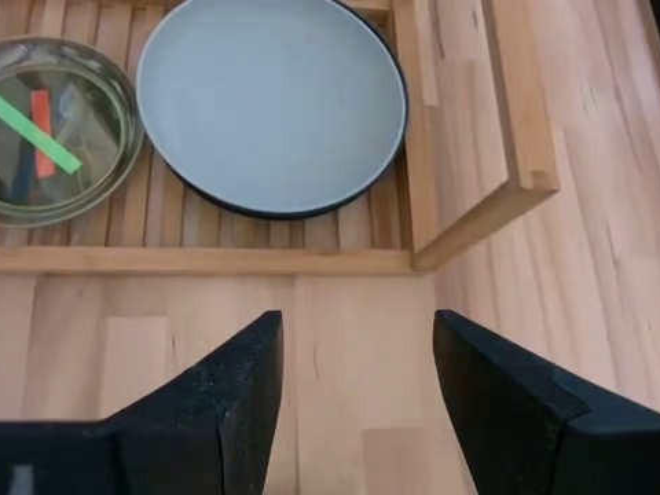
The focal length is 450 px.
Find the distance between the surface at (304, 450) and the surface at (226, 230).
16.9cm.
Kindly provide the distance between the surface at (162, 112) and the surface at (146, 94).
1.6cm.
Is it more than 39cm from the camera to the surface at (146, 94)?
Nope.
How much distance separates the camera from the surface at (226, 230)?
33.9cm.
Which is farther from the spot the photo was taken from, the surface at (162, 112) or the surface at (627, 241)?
The surface at (627, 241).
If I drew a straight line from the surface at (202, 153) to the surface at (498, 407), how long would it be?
29.0cm.
